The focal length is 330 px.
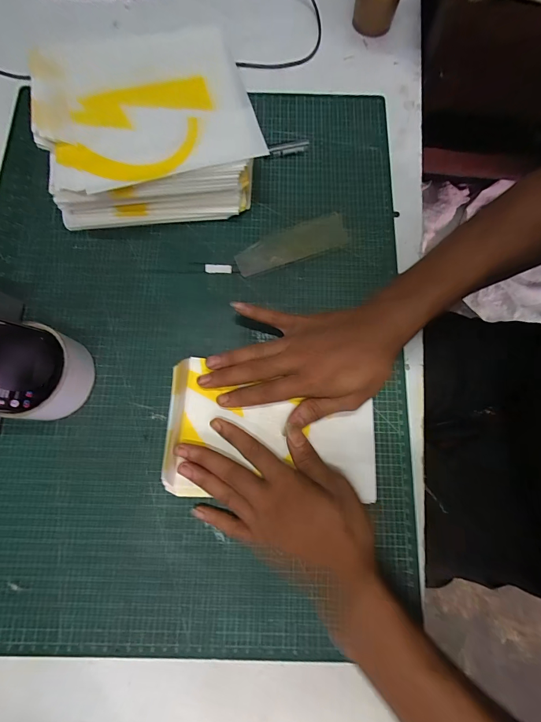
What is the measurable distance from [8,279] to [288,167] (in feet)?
1.09

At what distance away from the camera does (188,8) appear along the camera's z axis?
0.46 meters

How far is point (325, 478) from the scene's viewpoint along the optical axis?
27.2 cm

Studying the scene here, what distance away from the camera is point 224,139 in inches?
12.68

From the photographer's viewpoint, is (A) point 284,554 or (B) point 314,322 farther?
(B) point 314,322

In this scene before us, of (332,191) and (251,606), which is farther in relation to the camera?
(332,191)

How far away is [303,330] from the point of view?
31.8cm

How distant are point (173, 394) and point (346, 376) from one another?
0.515 feet

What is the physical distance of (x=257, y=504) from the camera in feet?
0.92

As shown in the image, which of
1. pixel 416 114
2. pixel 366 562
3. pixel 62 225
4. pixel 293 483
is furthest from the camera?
pixel 416 114

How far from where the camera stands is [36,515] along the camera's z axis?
306 millimetres

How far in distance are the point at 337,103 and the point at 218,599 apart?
0.55 m

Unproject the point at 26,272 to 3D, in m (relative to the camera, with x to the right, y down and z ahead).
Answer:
(-0.264, -0.095, 0.361)

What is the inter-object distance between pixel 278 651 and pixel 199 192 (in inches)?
16.83

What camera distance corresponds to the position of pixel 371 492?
286 millimetres

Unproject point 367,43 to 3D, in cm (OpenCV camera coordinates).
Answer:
(12.8, -41.7, 43.9)

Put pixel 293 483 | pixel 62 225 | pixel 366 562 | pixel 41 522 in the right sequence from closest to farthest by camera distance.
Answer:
pixel 366 562 → pixel 293 483 → pixel 41 522 → pixel 62 225

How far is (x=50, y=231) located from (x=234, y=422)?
299mm

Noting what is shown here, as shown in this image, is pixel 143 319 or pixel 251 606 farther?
pixel 143 319

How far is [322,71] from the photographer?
1.425 feet

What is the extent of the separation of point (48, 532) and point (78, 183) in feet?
1.06

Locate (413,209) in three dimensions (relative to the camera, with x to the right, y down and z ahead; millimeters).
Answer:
(163, -173, 382)

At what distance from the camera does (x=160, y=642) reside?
284mm
